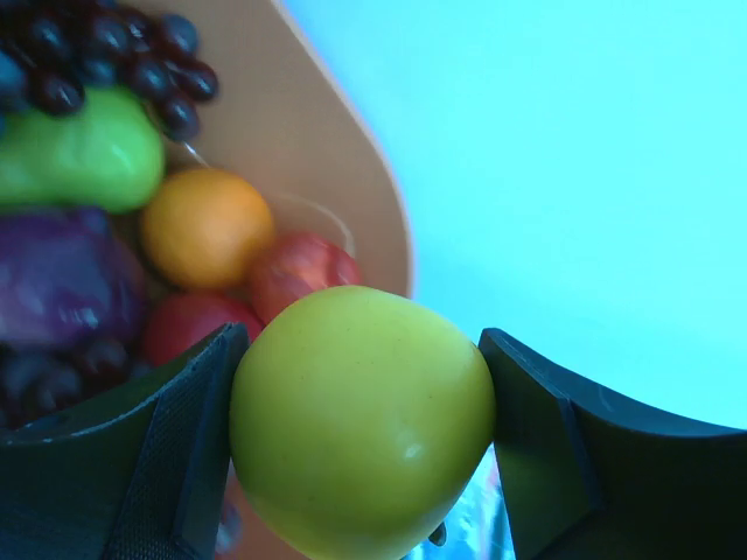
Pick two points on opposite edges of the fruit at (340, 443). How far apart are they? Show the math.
Actual size ≈ 7.0 cm
Edge pixels: (279, 535), (429, 310)
Size in pixels = sqrt((429 - 279)^2 + (535 - 310)^2) = 270 px
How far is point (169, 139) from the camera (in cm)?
22.5
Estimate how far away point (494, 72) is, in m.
0.215
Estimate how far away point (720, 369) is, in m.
0.376
